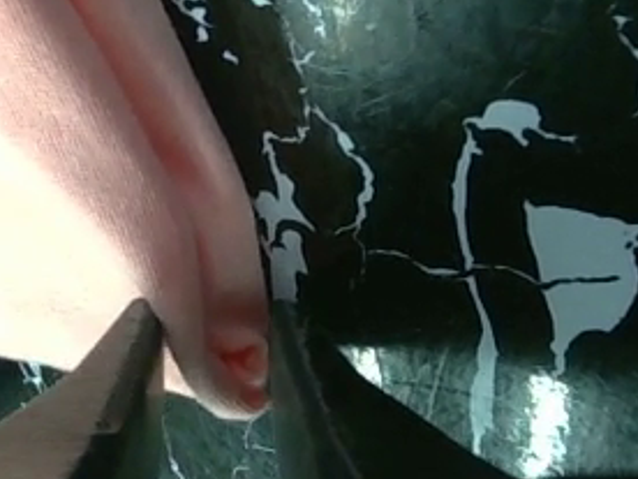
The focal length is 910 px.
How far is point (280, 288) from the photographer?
0.148 meters

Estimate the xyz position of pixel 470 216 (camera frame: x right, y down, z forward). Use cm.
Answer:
(1.8, -0.3, 11.4)

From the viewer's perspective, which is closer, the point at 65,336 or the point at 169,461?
the point at 65,336

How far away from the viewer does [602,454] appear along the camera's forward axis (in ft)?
0.407

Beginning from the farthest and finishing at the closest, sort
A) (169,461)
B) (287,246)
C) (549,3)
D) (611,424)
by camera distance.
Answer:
(169,461), (287,246), (611,424), (549,3)

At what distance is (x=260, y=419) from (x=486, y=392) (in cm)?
5.9

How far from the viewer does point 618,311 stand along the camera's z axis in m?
0.109

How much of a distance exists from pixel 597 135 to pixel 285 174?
4.8 centimetres

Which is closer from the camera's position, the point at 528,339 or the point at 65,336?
the point at 528,339

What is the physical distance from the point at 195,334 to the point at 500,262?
48 mm

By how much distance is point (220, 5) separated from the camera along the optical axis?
0.120 metres

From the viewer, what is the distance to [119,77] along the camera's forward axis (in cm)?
12.2

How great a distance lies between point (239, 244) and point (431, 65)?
45mm

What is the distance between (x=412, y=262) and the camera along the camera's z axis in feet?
0.412

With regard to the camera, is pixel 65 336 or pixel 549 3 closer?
pixel 549 3

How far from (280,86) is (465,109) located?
0.028 meters

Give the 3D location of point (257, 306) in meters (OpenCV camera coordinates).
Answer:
(-0.010, 0.010, 0.143)

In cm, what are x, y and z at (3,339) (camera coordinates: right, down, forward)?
(-6.3, 2.0, 17.6)

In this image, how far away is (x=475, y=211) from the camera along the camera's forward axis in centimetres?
11.3

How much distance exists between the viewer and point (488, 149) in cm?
10.7

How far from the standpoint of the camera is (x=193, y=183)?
130 mm

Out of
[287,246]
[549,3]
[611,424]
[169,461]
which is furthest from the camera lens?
[169,461]
